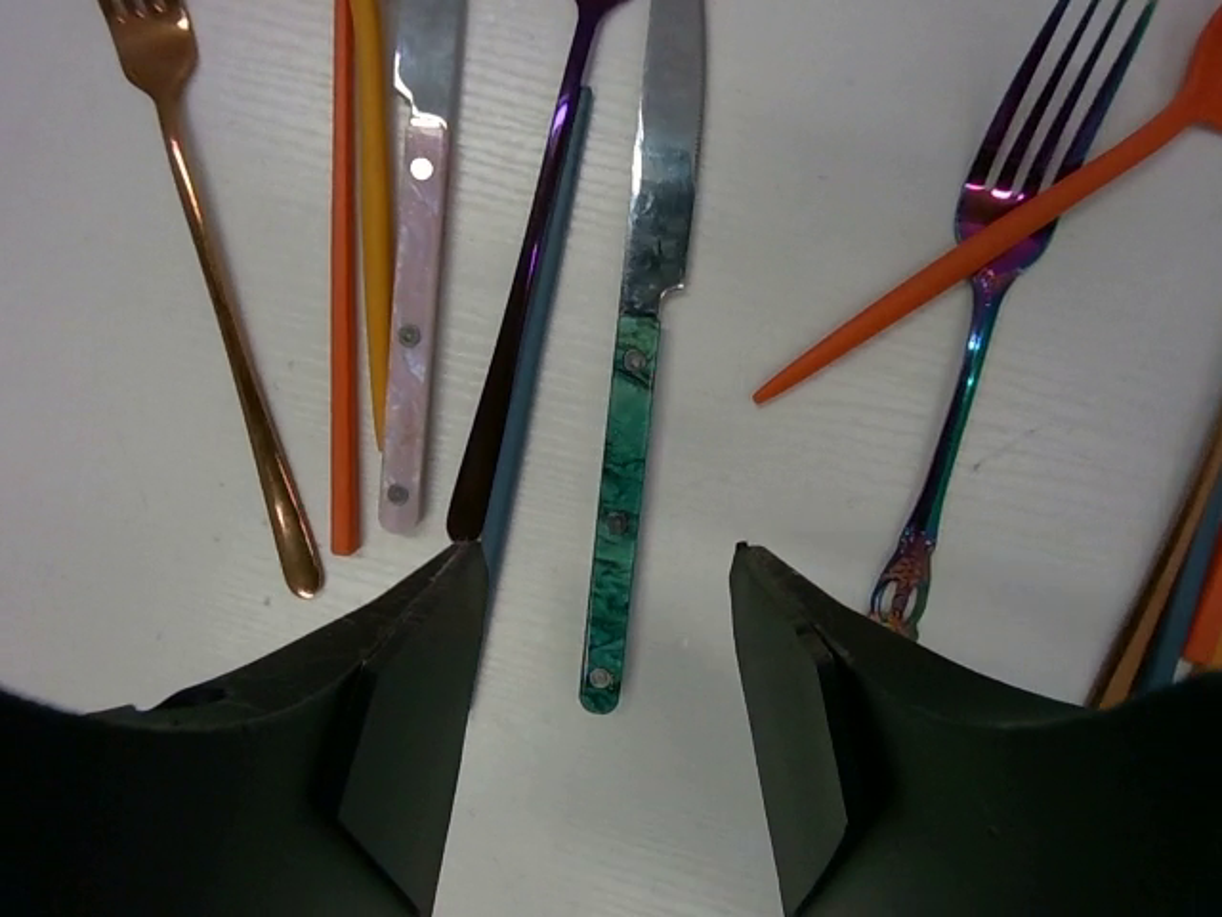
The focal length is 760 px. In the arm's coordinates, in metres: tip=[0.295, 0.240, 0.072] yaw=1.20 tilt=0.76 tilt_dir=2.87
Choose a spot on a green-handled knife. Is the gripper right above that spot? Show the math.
Green-handled knife: at (640, 383)
Spot straight below the gripper: (628, 505)
Gap right in the picture ≈ 0.003 m
Gap up in the picture ≈ 0.034 m
Picture right, in the arm's axes = (cos(yaw), sin(yaw)) = (cos(1.20), sin(1.20)) = (0.362, 0.932)
Picture up, in the arm's axes = (-sin(yaw), cos(yaw)) = (-0.932, 0.362)
Move = gap right * picture right + gap up * picture up = 0.003 * (0.362, 0.932) + 0.034 * (-0.932, 0.362) = (-0.031, 0.015) m
Target = tip + move = (0.295, 0.240) + (-0.031, 0.015) = (0.264, 0.255) m
Length of the move = sqrt((-0.031)^2 + 0.015^2) = 0.034 m
Lined up (within 0.02 m)? 0.034 >= 0.02, so no
